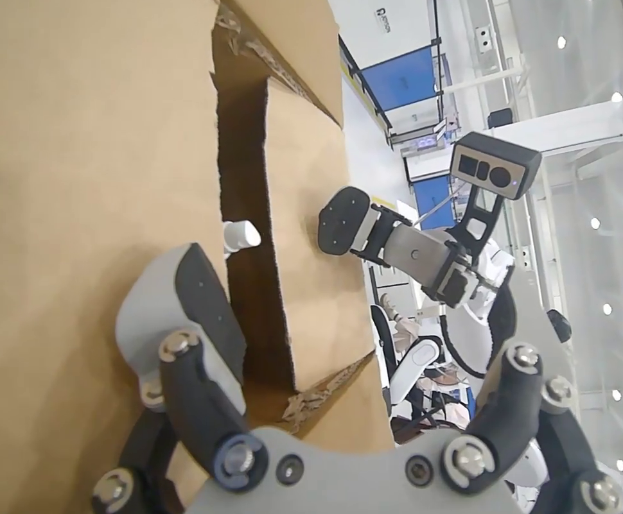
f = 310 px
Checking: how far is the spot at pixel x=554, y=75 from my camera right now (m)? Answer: 4.487 metres
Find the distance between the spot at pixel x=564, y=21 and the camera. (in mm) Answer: 4044 millimetres
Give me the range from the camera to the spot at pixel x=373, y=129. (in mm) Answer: 4504 millimetres
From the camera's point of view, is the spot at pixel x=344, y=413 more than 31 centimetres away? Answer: No
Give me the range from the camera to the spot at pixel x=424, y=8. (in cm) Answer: 280.5 centimetres
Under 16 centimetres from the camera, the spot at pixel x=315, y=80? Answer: No
